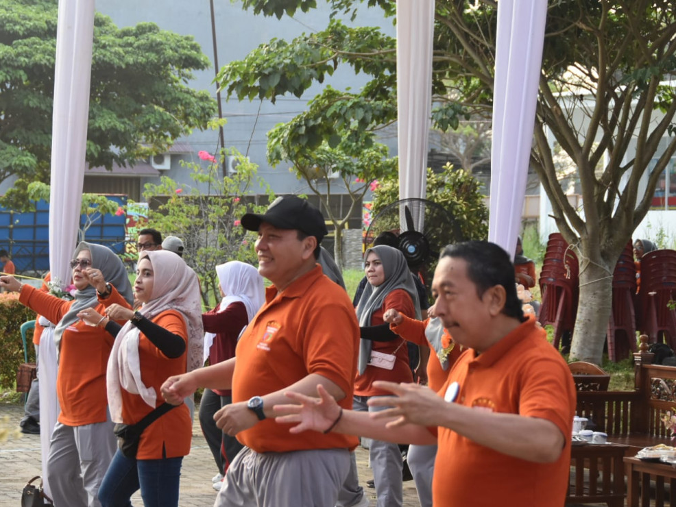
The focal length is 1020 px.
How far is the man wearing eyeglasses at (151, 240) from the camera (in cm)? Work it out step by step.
Edge pixels: (137, 240), (162, 240)
True size ≈ 23.4 cm
Apparent size = 162 - 137 = 25 px
Depth = focal length × true size / apparent size = 1020 × 23.4 / 25 = 954.7 cm
